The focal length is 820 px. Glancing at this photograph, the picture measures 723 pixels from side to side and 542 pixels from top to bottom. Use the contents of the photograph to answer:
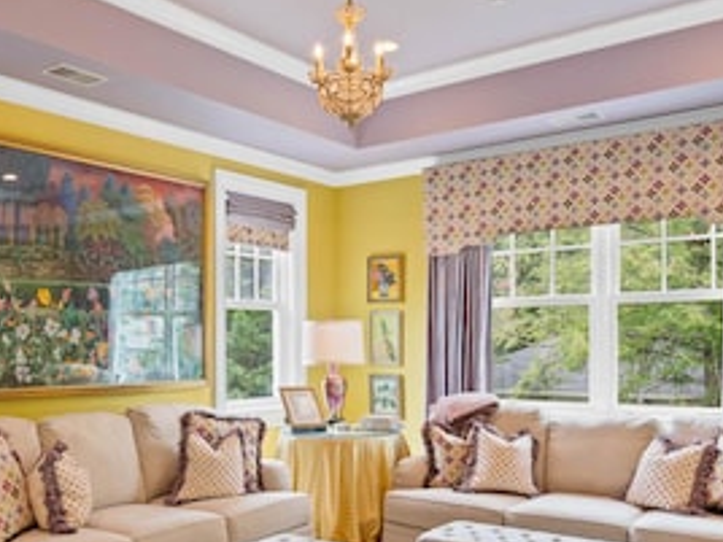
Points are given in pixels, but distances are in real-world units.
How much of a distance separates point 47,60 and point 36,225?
2.96 feet

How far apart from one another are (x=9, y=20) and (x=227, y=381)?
2845 millimetres

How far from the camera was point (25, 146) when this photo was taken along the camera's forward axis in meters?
4.28

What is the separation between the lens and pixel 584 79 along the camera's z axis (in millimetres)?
4804

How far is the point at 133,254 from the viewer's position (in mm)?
4862

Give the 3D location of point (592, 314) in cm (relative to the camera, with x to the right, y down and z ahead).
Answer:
(148, 30, 552)

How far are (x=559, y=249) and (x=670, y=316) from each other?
0.83 meters

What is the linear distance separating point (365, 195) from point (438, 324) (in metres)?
1.28

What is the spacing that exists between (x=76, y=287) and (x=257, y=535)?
5.62ft

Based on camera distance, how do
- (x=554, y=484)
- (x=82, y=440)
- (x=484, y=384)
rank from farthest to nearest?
1. (x=484, y=384)
2. (x=554, y=484)
3. (x=82, y=440)

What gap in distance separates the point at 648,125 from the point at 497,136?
2.91 ft

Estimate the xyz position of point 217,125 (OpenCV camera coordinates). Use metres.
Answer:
(-0.90, -0.88, 5.02)

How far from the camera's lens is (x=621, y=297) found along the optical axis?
5429mm

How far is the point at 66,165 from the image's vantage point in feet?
14.7

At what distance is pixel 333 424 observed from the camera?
5.44 meters

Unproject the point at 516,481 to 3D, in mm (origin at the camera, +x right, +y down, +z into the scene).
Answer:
(866, 1211, 4668)

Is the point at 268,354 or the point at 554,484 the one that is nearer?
the point at 554,484

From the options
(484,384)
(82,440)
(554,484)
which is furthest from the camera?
(484,384)

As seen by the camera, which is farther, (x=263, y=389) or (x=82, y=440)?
(x=263, y=389)

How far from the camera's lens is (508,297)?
5831 millimetres

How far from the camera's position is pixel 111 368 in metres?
4.66

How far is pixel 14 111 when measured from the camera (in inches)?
168
